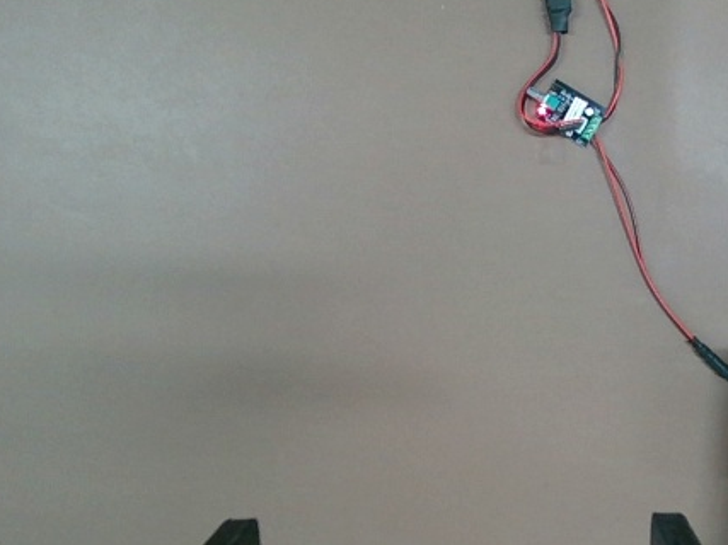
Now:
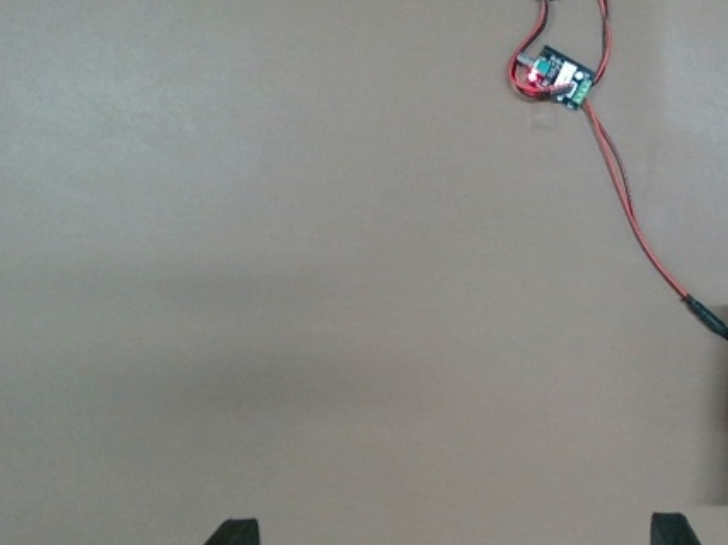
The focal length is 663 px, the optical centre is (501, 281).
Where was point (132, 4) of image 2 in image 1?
[139, 26]
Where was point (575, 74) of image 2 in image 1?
[585, 109]
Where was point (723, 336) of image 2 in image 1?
out of view
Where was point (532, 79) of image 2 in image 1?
[542, 113]
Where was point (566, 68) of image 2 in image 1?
[577, 104]
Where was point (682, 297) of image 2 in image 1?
[689, 339]
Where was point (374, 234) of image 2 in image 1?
[375, 265]
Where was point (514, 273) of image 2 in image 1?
[516, 309]
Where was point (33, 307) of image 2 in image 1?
[26, 328]
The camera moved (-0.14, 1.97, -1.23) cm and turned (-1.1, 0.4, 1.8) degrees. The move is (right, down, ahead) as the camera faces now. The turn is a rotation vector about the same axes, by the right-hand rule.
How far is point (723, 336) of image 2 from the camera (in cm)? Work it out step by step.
Match in image 1: out of view, so can't triangulate
Depth: about 58.2 cm
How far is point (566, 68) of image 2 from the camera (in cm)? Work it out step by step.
Match in image 1: (577, 104)
Lens distortion: small
Corrected for the turn = (577, 104) rotated by (1.1, -0.4, -1.8) degrees = (567, 88)
Parallax in y = 88 - 68 = 20 px
Pixels from centre = 88 - 281 = -193 px
Depth = (focal length * move down - pixels from centre * move ahead) / parallax = (663 * 1.97 - (-193) * (-1.23)) / 20 = (1306.11 - 237.39) / 20 = 1068.72 / 20 = 53.4 cm
